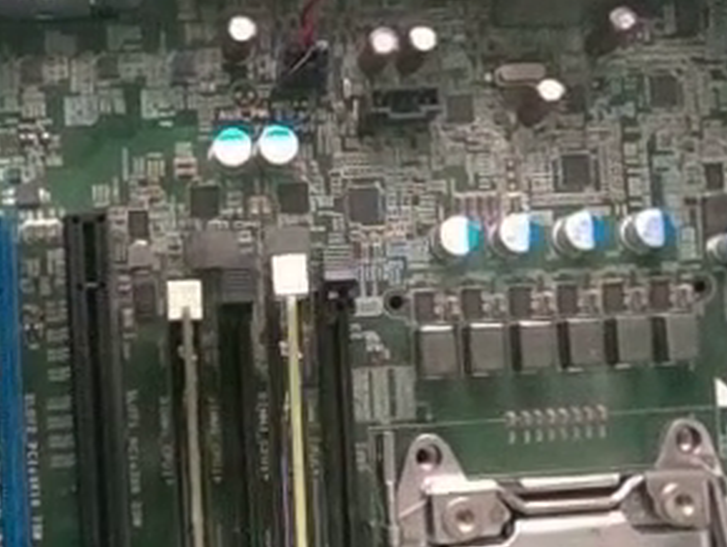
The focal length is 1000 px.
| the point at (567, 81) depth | 224mm |
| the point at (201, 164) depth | 208mm |
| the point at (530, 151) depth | 220mm |
